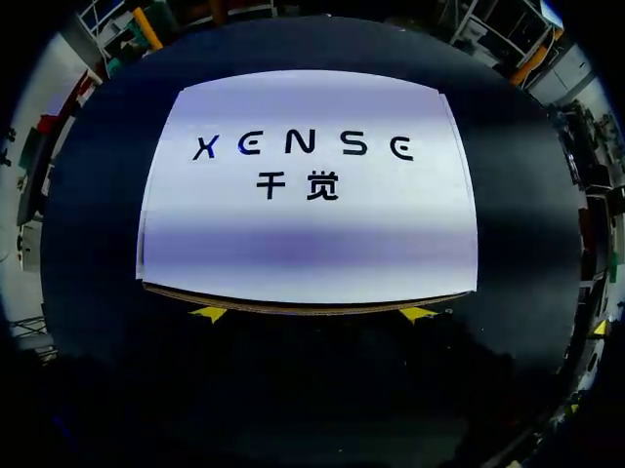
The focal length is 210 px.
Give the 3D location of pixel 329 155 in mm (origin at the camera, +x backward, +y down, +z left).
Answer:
(-89, -34, -7)

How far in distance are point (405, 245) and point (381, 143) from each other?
0.050m

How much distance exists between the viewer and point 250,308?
8.4 centimetres

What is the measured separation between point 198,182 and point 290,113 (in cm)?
5.7

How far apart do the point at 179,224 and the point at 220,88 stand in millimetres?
86

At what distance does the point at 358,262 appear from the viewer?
0.274 feet

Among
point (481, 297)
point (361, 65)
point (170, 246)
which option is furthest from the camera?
point (361, 65)

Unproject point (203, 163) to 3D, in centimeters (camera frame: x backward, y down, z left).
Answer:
(-8.9, -3.3, 5.5)

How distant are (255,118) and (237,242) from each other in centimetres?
6.3

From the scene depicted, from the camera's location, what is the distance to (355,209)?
0.086m

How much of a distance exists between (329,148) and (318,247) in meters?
0.045

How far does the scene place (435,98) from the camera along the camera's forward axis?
0.314ft

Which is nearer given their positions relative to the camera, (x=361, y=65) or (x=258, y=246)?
(x=258, y=246)

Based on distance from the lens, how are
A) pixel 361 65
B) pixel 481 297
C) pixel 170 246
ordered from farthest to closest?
pixel 361 65, pixel 481 297, pixel 170 246

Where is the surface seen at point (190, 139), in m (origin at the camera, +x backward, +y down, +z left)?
(-0.090, -0.049, 0.067)

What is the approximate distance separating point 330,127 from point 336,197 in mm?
36

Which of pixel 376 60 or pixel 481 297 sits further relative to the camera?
pixel 376 60

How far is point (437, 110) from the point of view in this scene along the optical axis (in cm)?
9.4

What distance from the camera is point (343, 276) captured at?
0.083 m

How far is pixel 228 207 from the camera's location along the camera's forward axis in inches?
3.37

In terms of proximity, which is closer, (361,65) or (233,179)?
(233,179)

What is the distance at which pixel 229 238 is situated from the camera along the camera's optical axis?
8.4 centimetres

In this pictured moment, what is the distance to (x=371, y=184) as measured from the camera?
3.46 inches
